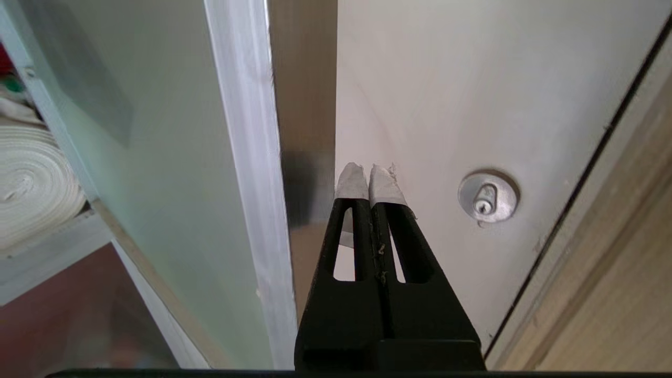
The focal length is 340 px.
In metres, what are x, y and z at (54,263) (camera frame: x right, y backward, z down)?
(-0.503, -0.601, 0.131)

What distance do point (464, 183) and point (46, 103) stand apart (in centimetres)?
58.0

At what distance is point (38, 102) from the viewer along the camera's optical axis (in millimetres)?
491

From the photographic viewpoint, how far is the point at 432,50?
0.881 feet

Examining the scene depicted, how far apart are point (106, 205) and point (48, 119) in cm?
15.3

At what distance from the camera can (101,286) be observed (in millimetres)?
693

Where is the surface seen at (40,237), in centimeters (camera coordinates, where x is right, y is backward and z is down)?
(-51.8, -59.0, 8.4)

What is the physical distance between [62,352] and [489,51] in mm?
892

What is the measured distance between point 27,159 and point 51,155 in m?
0.03

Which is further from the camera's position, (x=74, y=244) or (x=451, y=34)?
(x=74, y=244)

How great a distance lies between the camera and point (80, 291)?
0.66 metres

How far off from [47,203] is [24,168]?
71 mm

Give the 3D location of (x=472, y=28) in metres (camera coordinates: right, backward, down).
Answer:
(0.109, -0.274, -0.130)

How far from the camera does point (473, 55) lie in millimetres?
272

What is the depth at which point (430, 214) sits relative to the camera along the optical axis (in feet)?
1.18

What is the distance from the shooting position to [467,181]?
0.34 metres

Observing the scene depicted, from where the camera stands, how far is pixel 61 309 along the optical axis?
64.2 cm

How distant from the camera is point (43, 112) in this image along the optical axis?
1.636 feet

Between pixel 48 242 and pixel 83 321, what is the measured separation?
20.1 cm
